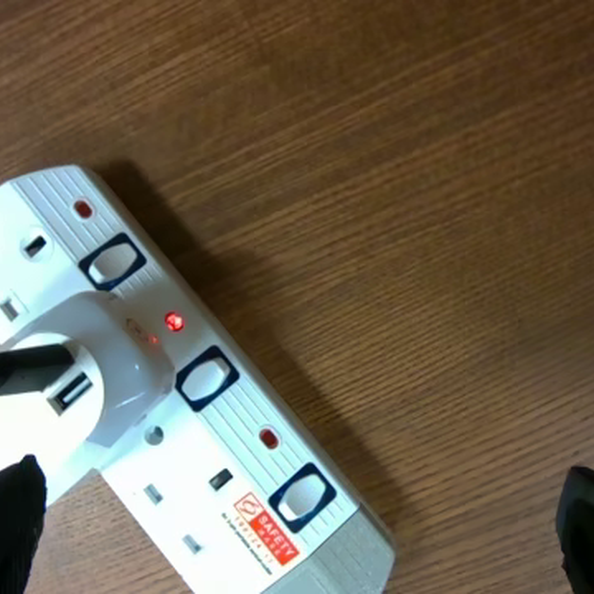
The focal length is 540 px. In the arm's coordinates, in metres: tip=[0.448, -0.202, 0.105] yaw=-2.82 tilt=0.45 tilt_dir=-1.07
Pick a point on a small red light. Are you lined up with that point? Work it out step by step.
Small red light: at (268, 436)
Spot straight below the gripper: (327, 387)
Offset right in the picture ≈ -0.021 m
Offset up in the picture ≈ -0.015 m
Picture right, in the arm's axes = (cos(yaw), sin(yaw)) = (cos(-2.82), sin(-2.82)) = (-0.949, -0.316)
Picture up, in the arm's axes = (-sin(yaw), cos(yaw)) = (0.316, -0.949)
Move = offset right × picture right + offset up × picture up = -0.021 × (-0.949, -0.316) + (-0.015) × (0.316, -0.949) = (0.015, 0.021) m
New position = tip + move = (0.448, -0.202) + (0.015, 0.021) = (0.463, -0.181) m
Length of the move = √(0.015² + 0.021²) = 0.026 m
Lined up (within 0.02 m)? 0.026 ≥ 0.02, so no
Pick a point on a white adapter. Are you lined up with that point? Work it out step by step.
White adapter: at (162, 414)
Spot straight below the gripper: (327, 387)
Offset right in the picture ≈ -0.059 m
Offset up in the picture ≈ -0.008 m
Picture right, in the arm's axes = (cos(yaw), sin(yaw)) = (cos(-2.82), sin(-2.82)) = (-0.949, -0.316)
Picture up, in the arm's axes = (-sin(yaw), cos(yaw)) = (0.316, -0.949)
Move = offset right × picture right + offset up × picture up = -0.059 × (-0.949, -0.316) + (-0.008) × (0.316, -0.949) = (0.053, 0.026) m
New position = tip + move = (0.448, -0.202) + (0.053, 0.026) = (0.501, -0.176) m
Length of the move = √(0.053² + 0.026²) = 0.059 m
Lined up (within 0.02 m)? 0.059 ≥ 0.02, so no
